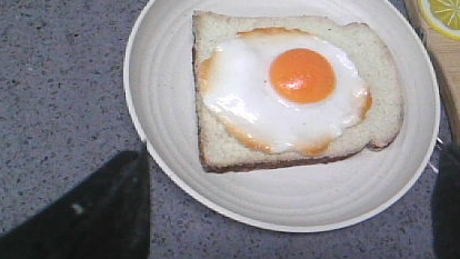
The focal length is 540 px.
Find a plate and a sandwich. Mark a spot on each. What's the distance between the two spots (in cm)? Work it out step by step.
Plate: pixel (168, 35), depth ≈ 35.4 cm
Sandwich: pixel (290, 91), depth ≈ 32.9 cm
Difference in the image plane ≈ 8.7 cm
Depth difference = 35.4 - 32.9 = 2.5 cm
Total distance = sqrt(difference in the image plane^2 + depth difference^2) = sqrt(8.7^2 + 2.5^2) = 9.1 cm
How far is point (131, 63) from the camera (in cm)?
31.7
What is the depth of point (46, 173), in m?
0.30
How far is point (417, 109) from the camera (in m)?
0.36
